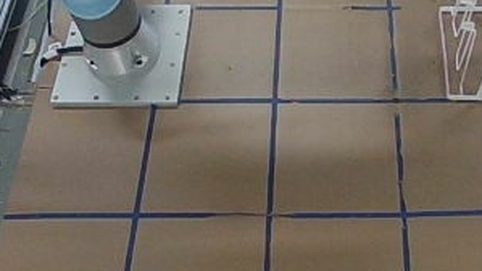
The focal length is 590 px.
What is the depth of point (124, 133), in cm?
114.9
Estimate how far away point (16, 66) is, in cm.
220.6
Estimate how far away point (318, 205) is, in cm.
107.0
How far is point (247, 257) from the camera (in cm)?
102.5
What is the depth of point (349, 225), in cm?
105.5
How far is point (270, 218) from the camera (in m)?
1.058
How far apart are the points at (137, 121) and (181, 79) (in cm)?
12.0
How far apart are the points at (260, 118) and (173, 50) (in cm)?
24.4
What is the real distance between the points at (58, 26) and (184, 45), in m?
0.277
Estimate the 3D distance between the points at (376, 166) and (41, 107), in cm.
67.3
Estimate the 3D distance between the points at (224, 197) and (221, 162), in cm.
7.3
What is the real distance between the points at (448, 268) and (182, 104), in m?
0.597
